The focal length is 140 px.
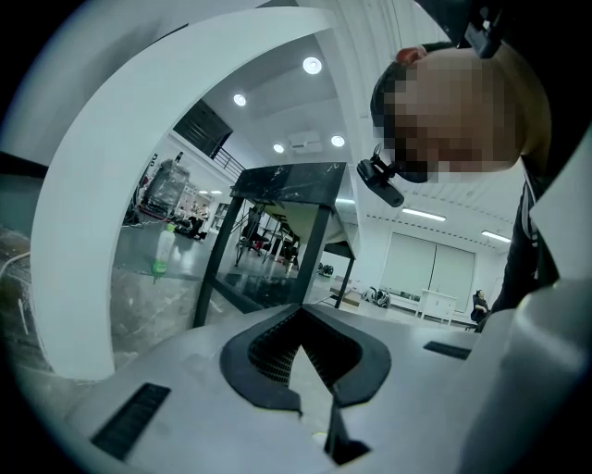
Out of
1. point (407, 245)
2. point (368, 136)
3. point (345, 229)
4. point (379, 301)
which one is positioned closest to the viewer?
point (345, 229)

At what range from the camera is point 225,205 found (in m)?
6.174

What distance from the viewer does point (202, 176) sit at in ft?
15.534

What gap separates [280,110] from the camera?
13.312ft

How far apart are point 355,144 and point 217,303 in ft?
9.033

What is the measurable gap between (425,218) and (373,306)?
3.252 metres

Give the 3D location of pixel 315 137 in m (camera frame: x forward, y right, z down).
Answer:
(4.922, 0.669, -3.989)

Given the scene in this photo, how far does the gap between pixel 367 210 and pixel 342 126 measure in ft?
10.157

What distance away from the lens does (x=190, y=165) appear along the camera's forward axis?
4.146 m

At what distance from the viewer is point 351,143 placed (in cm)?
203.2

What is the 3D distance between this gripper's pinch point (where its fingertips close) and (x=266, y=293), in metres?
0.526

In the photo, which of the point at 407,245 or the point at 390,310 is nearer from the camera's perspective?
the point at 390,310

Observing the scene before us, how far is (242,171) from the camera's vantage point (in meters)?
0.598

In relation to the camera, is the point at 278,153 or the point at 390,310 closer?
the point at 390,310

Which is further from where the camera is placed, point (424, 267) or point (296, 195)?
point (424, 267)

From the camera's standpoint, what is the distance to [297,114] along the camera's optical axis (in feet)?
13.374

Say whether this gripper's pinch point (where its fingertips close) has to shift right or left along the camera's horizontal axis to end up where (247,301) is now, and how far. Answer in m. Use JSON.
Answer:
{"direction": "left", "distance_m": 0.182}

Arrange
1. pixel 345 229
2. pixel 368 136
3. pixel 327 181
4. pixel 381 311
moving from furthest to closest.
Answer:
pixel 381 311, pixel 368 136, pixel 345 229, pixel 327 181

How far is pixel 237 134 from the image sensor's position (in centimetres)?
518.8

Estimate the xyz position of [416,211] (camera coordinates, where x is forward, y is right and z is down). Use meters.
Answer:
(2.842, 2.922, -0.613)

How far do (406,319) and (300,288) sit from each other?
355.9 centimetres

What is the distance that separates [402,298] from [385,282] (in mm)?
804

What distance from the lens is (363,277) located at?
4.428 metres

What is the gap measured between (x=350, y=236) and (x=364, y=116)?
7.475ft

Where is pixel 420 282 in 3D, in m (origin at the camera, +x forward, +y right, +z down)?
(3.676, 4.062, 1.570)

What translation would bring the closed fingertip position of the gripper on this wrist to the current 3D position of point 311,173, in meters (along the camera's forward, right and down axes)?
(0.305, 0.030, -0.250)

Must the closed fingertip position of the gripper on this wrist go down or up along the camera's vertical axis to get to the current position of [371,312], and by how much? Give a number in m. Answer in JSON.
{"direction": "down", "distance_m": 1.481}
